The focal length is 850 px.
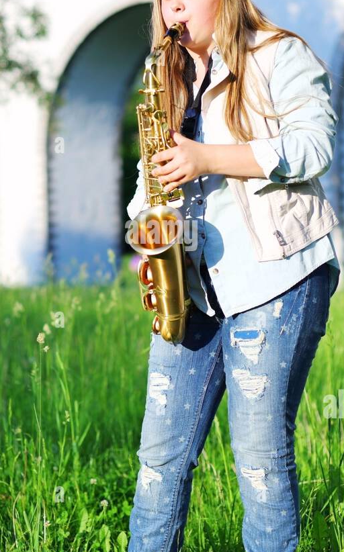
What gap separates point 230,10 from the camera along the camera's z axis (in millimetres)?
2179

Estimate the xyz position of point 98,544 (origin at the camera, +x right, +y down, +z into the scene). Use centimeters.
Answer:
(-23, 84, 268)

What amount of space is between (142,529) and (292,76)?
1.24m

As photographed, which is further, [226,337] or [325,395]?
[325,395]

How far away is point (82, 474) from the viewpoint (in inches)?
121

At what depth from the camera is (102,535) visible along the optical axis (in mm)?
2708

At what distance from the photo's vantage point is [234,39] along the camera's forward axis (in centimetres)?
214

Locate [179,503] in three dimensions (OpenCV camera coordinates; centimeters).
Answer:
(2, 60, 227)

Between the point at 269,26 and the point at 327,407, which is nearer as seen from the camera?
the point at 269,26

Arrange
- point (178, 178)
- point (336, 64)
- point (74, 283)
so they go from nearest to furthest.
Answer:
point (178, 178) → point (74, 283) → point (336, 64)

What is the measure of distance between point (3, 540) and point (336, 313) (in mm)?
3593

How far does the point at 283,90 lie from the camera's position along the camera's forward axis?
2.11 meters

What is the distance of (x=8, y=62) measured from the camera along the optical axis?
11.0 m

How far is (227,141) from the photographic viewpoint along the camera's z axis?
2.19m

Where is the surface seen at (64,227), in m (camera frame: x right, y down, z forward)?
(-1.67, -0.76, 13.28)

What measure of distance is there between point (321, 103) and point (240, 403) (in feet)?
2.47

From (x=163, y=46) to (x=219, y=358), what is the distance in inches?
32.9

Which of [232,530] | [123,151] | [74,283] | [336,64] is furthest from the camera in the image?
[123,151]

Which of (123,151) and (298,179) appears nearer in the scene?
(298,179)

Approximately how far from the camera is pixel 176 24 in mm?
2210

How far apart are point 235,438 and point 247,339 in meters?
0.25

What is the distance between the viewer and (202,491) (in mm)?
2957

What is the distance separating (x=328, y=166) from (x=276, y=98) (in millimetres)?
231
